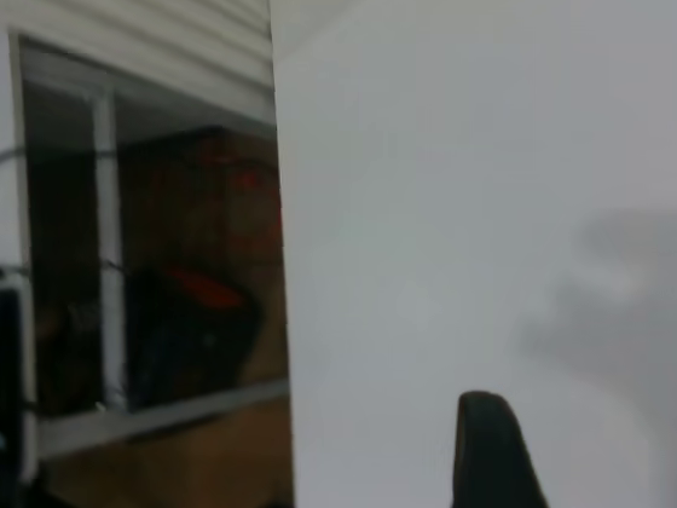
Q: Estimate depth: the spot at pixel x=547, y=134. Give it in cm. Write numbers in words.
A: Fifty-four centimetres.
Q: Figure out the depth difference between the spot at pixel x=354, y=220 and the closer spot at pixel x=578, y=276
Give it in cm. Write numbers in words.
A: Nine centimetres.
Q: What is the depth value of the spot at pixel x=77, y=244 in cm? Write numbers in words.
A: One hundred sixty-four centimetres.
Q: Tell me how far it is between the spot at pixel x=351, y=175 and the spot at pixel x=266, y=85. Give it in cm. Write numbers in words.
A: Thirteen centimetres.
